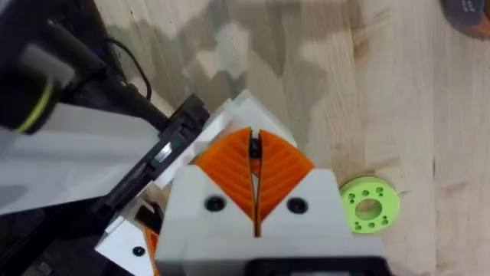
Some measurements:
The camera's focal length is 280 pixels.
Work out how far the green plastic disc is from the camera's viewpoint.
0.415 m.
